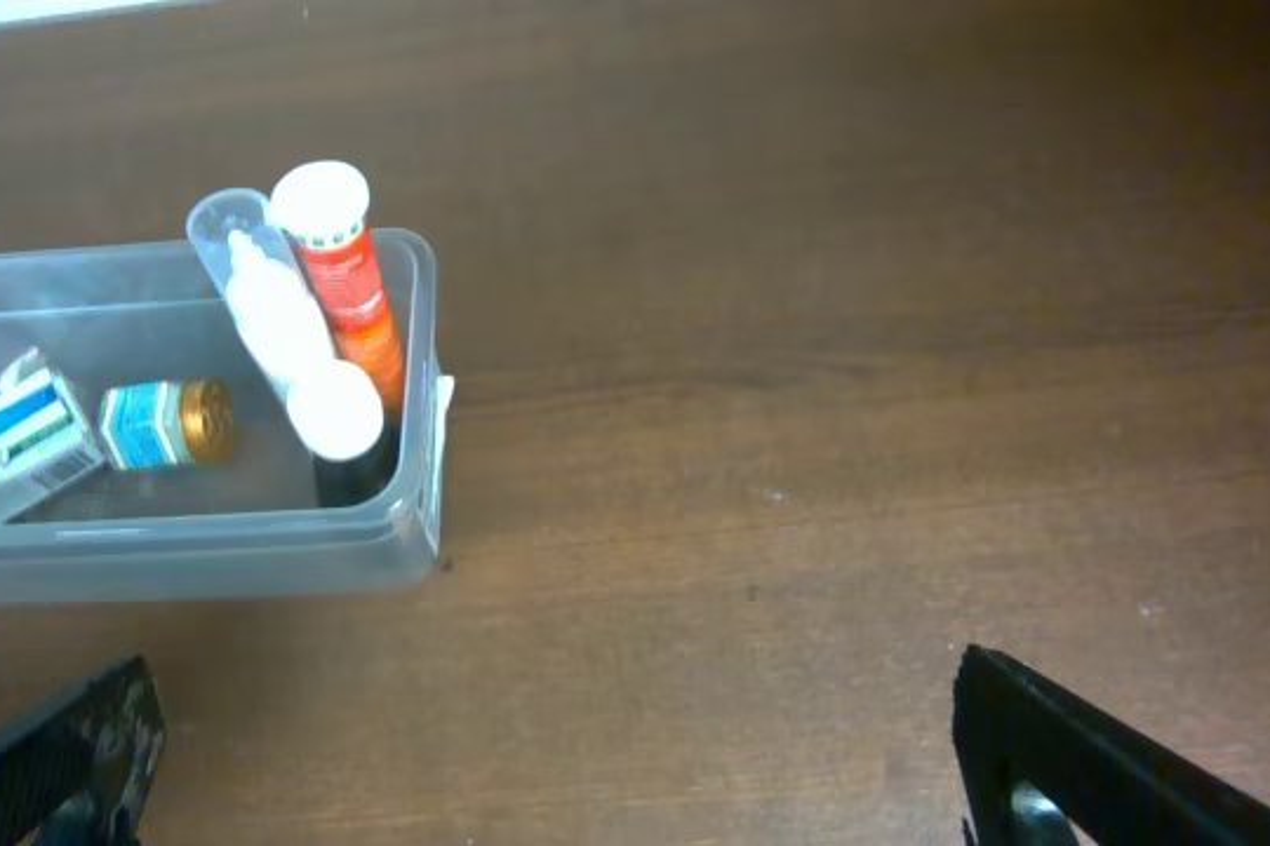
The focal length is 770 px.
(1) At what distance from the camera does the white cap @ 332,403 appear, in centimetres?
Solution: approx. 25.9 cm
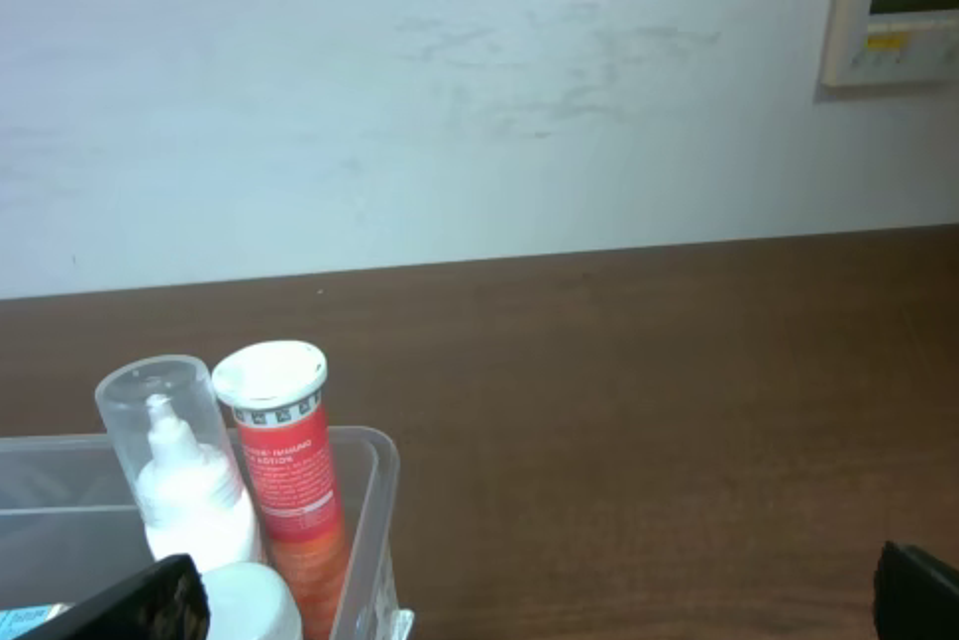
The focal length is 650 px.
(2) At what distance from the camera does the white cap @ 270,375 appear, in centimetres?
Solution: approx. 19.9 cm
